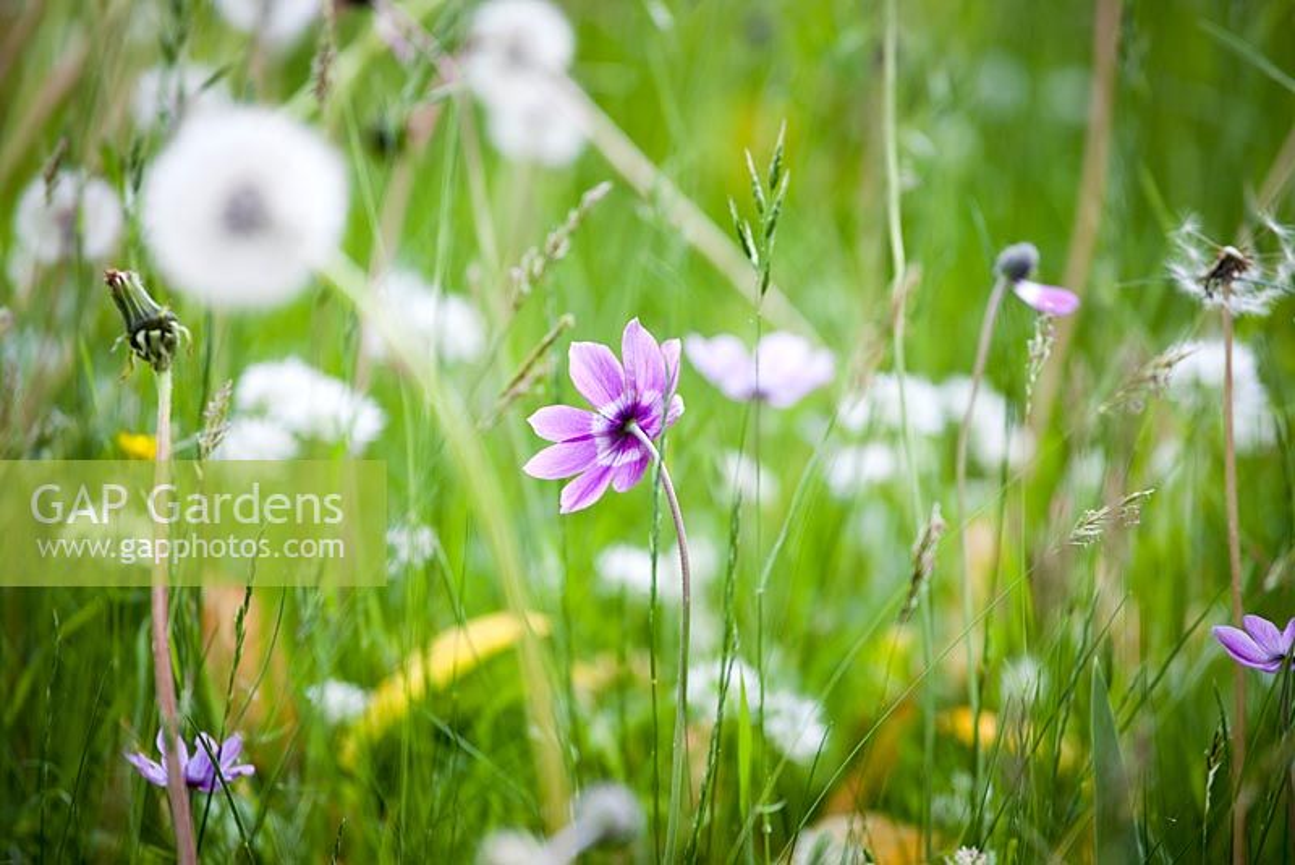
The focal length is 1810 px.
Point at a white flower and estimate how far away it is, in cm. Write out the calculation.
Pixel: (243, 206)
Endpoints: (161, 269), (327, 143)
Apparent span = √((327 - 161)² + (269 - 143)²) = 208 px
Real span ≈ 4.8 cm
Depth = focal length × real span / apparent span = 1810 × 4.8 / 208 = 41.8 cm
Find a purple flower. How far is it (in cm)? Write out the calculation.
Pixel: (611, 417)
Endpoints: (560, 511), (656, 340)
Apparent span = √((656 - 560)² + (511 - 340)²) = 196 px
Real span ≈ 4.0 cm
Depth = focal length × real span / apparent span = 1810 × 4.0 / 196 = 36.9 cm
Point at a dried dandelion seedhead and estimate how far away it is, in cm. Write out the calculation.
Pixel: (144, 321)
Endpoints: (110, 269), (170, 366)
Apparent span = √((170 - 110)² + (366 - 269)²) = 114 px
Real span ≈ 2.3 cm
Depth = focal length × real span / apparent span = 1810 × 2.3 / 114 = 36.5 cm
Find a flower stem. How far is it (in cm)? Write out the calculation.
Pixel: (965, 527)
Endpoints: (975, 818), (999, 279)
Apparent span = √((999 - 975)² + (818 - 279)²) = 540 px
Real span ≈ 12.7 cm
Depth = focal length × real span / apparent span = 1810 × 12.7 / 540 = 42.6 cm
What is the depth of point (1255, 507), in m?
0.57
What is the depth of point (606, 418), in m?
0.37
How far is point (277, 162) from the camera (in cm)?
42.2
